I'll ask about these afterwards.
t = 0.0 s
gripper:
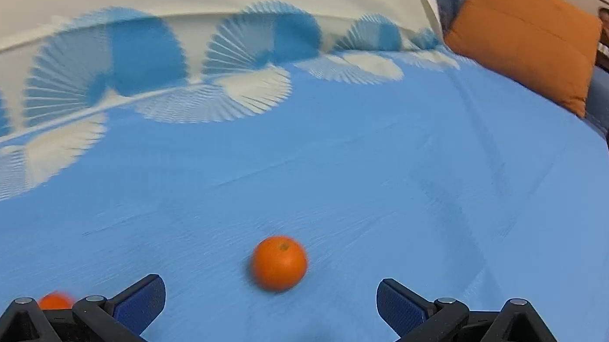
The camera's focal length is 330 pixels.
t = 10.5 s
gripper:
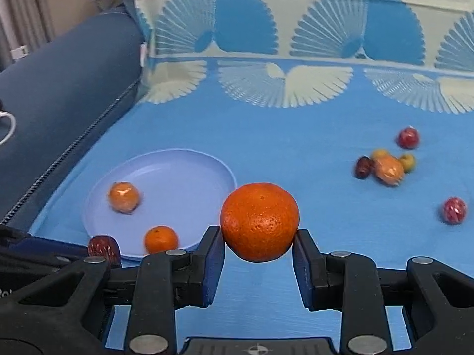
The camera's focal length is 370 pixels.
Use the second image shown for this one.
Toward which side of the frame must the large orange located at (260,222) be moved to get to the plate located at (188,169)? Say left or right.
left
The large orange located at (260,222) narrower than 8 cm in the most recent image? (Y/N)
Y
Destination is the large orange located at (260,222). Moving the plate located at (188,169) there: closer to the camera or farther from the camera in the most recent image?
closer
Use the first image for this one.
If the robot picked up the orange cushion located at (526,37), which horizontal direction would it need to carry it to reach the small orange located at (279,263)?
left
